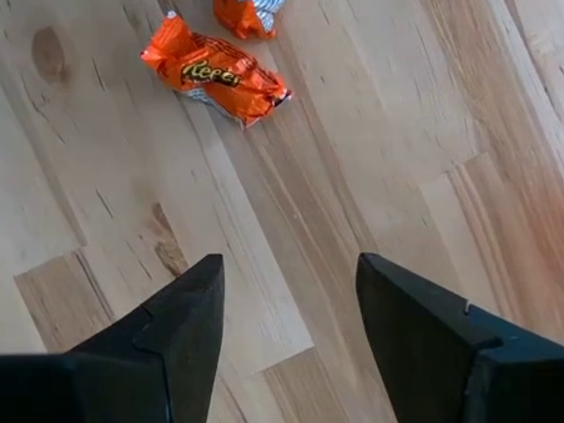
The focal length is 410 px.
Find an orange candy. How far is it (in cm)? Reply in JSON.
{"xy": [202, 65], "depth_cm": 19.9}
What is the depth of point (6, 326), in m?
0.215
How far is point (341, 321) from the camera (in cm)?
22.0
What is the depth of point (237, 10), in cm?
19.8
